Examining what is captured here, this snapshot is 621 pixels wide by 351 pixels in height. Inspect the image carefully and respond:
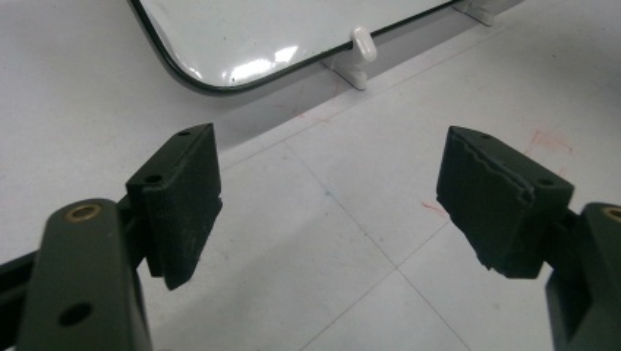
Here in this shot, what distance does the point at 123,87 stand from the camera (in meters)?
0.196

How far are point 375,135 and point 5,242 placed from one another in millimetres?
191

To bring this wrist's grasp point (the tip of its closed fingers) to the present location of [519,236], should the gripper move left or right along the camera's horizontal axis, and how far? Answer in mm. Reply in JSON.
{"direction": "right", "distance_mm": 46}

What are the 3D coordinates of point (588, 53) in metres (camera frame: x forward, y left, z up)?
(0.291, -0.255, 0.113)

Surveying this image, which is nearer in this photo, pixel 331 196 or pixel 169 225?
pixel 169 225

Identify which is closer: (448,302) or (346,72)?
(448,302)

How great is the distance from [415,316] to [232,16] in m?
0.168

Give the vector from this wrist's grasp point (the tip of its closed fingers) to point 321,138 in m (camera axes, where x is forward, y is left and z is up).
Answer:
(0.084, -0.002, 0.018)

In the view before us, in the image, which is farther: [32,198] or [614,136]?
[614,136]

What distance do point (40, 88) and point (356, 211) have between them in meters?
0.198

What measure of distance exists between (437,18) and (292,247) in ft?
0.858

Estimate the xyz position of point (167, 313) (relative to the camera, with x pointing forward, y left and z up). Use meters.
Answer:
(0.128, 0.058, -0.056)

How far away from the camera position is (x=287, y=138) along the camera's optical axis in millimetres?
188

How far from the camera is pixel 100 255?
0.061 m

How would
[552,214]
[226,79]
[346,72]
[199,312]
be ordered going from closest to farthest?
[552,214] < [199,312] < [226,79] < [346,72]

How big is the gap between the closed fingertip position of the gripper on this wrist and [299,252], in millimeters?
59

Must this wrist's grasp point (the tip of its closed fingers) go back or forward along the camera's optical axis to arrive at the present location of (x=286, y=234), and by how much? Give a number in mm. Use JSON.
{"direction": "forward", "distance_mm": 46}

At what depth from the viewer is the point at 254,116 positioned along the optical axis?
7.69 inches

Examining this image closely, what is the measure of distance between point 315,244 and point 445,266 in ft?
0.211

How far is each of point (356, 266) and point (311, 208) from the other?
0.037 metres

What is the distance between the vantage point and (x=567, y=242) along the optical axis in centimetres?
7.1

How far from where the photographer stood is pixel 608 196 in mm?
193

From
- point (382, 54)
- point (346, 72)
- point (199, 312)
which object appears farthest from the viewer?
point (382, 54)

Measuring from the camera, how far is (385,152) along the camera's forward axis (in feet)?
0.627

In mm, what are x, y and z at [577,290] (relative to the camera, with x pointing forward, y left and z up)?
(66, -56, -24)

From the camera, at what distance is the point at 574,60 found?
281 mm

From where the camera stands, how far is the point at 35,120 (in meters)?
0.174
